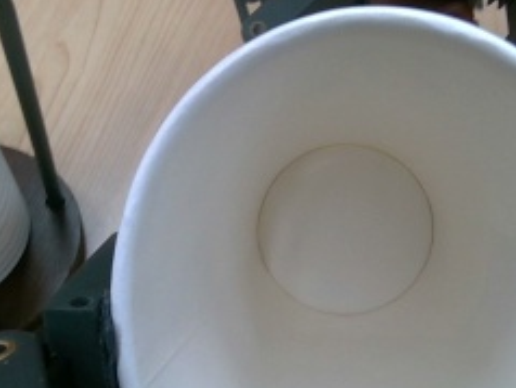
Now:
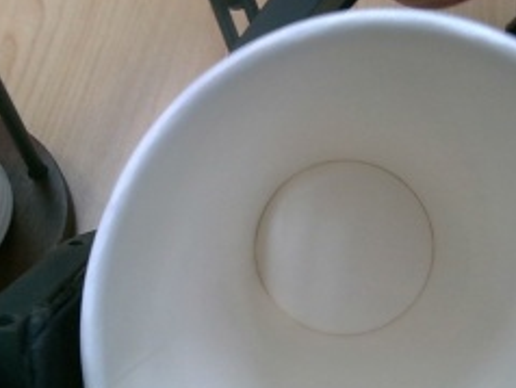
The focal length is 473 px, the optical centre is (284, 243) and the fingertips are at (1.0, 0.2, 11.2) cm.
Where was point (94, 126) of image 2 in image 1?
[108, 165]
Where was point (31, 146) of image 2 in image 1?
[55, 176]
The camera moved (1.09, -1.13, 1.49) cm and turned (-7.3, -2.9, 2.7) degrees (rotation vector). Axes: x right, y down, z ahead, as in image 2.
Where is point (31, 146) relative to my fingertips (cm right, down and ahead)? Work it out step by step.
Same point in image 1: (55, 176)
Lens distortion: small
Corrected for the turn = (55, 176) rotated by (7.3, 2.9, -2.7) degrees = (74, 126)
Parallax in x = 74 - 31 = 43 px
Pixels from centre = 74 - 284 = -210 px
Depth = (focal length * move right - pixels from centre * move ahead) / parallax = (473 * 1.09 - (-210) * 1.49) / 43 = (515.57 - (-312.9)) / 43 = 828.47 / 43 = 19.3 cm
Right of the camera = (x - centre x) * depth / focal length = (31 - 284) * 19.3 / 473 = -10.3 cm
Down from the camera = (y - centre y) * depth / focal length = (146 - 243) * 19.3 / 473 = -4.0 cm
Offset = (right, down, depth) - fingertips = (-10.3, -4.0, 19.3) - (1.0, 0.2, 11.2) = (-11.3, -4.2, 8.1) cm
If I closed now, would that point be between the fingertips? no
